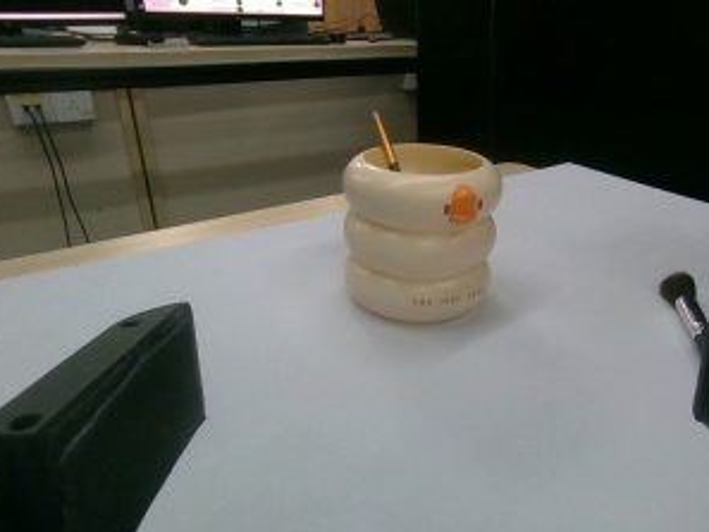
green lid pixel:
not in this picture
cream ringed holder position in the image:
<418, 230>
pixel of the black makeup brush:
<683, 306>
